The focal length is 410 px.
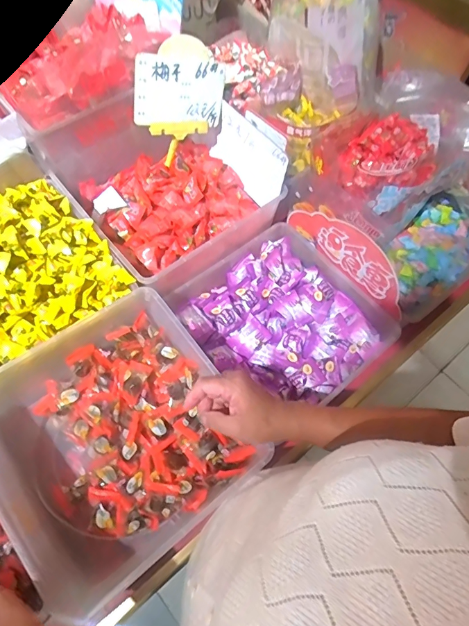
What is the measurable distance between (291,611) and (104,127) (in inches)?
28.72

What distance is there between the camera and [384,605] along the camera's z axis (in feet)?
0.708

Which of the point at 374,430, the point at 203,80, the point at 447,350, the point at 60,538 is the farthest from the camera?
the point at 447,350

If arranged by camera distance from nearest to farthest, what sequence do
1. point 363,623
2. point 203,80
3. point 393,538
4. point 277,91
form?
point 363,623, point 393,538, point 203,80, point 277,91

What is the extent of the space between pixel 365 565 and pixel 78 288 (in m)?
0.474

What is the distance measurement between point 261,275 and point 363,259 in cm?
18.3

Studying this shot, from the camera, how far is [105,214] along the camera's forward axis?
717 mm

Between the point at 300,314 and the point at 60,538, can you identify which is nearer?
the point at 60,538

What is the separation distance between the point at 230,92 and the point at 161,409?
1.787 ft

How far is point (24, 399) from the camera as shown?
23.61 inches

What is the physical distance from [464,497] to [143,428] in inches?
17.35

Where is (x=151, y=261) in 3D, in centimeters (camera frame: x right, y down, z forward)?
(-13.6, -8.5, 66.4)

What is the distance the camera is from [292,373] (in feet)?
2.194

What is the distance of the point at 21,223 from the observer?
58.6 cm

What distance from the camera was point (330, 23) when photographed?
61.5cm

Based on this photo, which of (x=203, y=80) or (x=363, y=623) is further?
(x=203, y=80)

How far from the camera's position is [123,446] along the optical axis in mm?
588

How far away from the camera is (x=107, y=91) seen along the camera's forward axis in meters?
0.663

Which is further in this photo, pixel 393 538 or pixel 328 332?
pixel 328 332

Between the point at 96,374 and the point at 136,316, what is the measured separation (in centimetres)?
10.5

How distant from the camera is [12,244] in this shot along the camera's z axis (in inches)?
21.45

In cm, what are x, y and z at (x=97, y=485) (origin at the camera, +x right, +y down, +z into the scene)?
(-19.0, 23.9, 56.3)

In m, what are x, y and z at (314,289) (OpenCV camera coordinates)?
(0.138, -0.040, 0.701)
